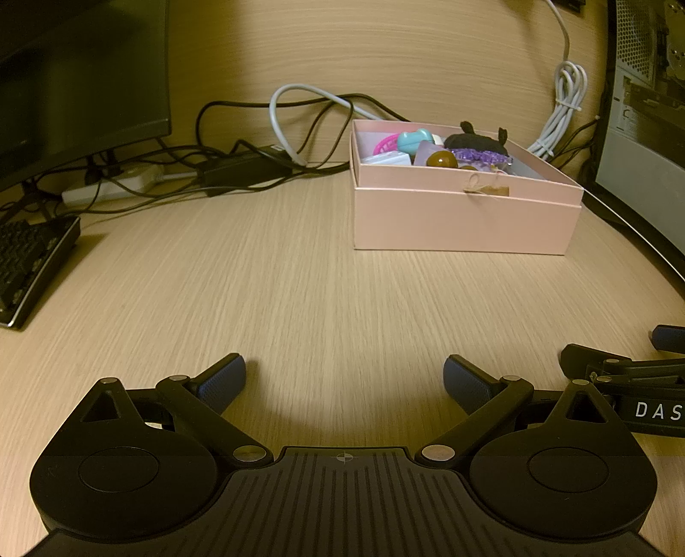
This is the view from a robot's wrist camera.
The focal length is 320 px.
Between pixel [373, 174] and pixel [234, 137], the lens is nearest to pixel [373, 174].
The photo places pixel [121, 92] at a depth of 21.6cm.
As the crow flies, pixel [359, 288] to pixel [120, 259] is 21.4cm.
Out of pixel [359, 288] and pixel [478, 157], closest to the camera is pixel [359, 288].
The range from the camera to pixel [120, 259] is 23.8cm.
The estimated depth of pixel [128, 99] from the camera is 22.1cm.
